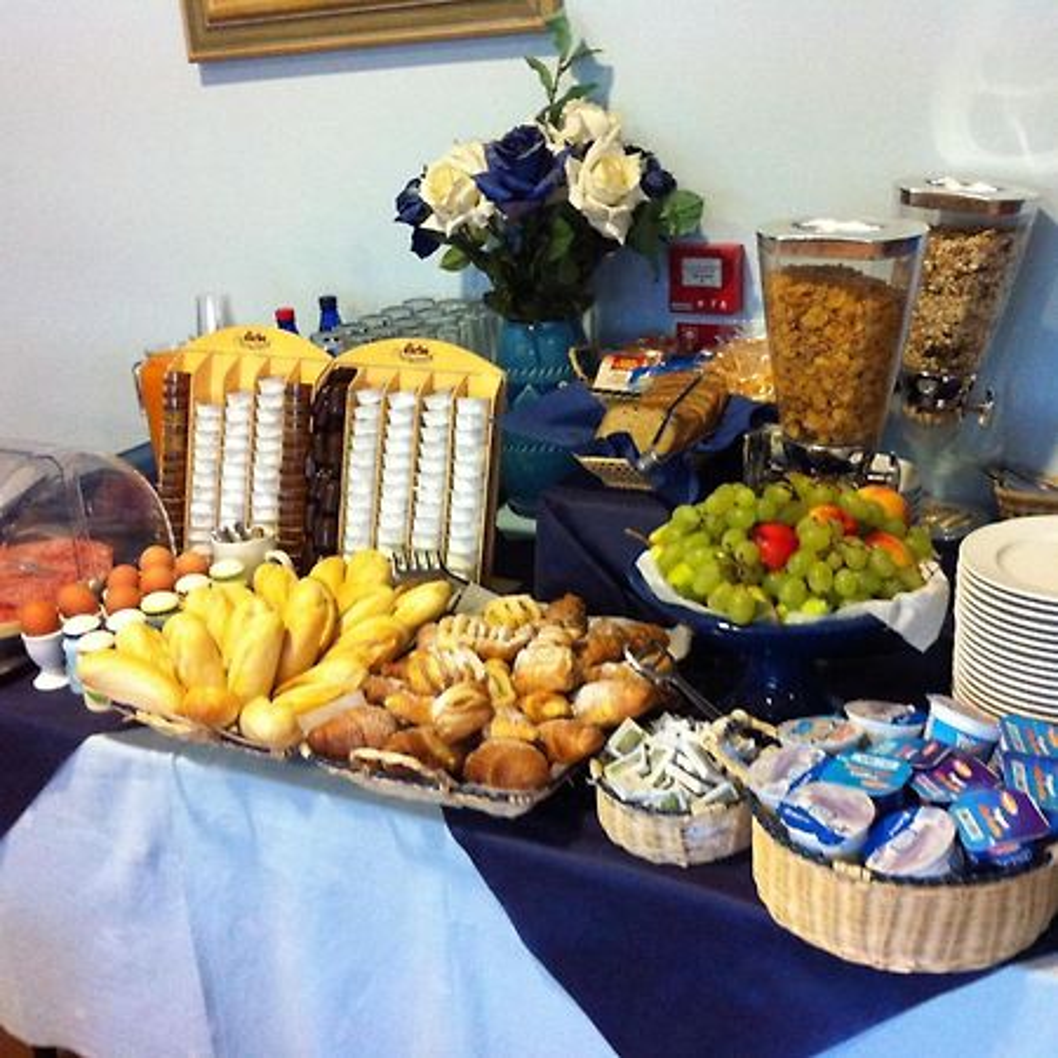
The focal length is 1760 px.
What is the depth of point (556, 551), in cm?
198.1
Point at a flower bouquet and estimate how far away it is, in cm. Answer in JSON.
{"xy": [546, 198], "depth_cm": 210.4}
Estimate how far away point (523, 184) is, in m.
2.069
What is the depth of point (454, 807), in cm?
170.2
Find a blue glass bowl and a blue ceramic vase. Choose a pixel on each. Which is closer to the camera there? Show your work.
Blue glass bowl: at (777, 654), depth ≈ 175.5 cm
Blue ceramic vase: at (525, 386), depth ≈ 224.0 cm
Compare the depths: 175.5 < 224.0
Closer: blue glass bowl
